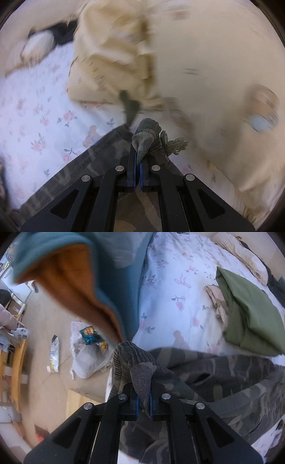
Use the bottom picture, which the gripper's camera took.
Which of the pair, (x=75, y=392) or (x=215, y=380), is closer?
(x=215, y=380)

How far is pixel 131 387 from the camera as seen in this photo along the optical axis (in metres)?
0.093

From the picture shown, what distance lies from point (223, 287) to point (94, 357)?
0.613 metres

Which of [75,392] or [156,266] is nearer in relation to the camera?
[156,266]

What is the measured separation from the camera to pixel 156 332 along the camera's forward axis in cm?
18.9

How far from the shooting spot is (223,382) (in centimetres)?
16.6

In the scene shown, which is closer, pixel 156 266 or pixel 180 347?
pixel 180 347

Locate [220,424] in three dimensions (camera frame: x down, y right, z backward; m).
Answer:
(0.047, 0.048, -0.043)

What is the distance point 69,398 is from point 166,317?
2.014 ft

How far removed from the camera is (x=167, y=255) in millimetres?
276

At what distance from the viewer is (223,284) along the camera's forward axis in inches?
7.28

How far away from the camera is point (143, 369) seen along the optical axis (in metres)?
0.097

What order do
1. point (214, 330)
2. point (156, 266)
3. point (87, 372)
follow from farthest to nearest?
point (87, 372) > point (156, 266) > point (214, 330)

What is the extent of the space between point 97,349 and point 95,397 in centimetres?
28.8

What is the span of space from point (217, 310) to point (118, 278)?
8.98 inches

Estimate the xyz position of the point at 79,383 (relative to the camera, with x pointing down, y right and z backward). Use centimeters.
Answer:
(22.5, -40.4, -60.1)

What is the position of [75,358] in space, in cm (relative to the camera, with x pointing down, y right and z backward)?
(6.4, -38.6, -56.0)

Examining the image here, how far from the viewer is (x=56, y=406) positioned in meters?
0.553

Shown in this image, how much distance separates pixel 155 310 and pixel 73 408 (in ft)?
2.008

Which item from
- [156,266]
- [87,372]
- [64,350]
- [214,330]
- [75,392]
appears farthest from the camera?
[64,350]

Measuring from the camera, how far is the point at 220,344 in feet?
0.652

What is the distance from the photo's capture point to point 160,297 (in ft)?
0.678

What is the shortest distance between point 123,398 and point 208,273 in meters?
0.414
